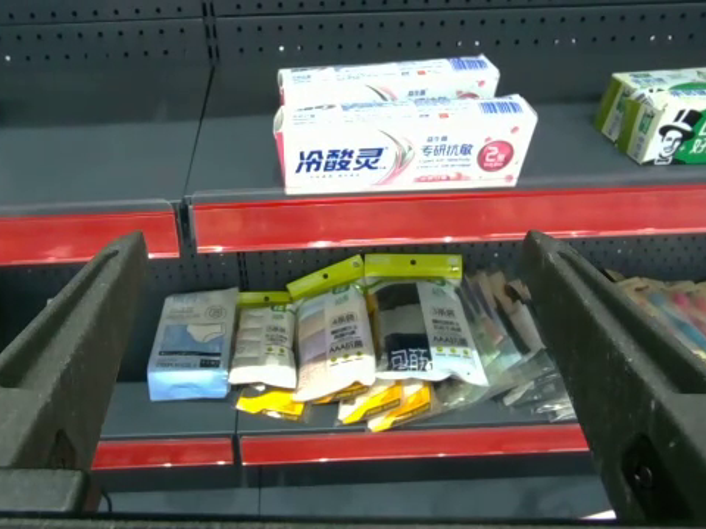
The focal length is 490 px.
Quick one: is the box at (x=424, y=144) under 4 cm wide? no
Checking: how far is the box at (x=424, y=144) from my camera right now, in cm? 34.7
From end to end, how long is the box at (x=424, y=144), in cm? 18.3
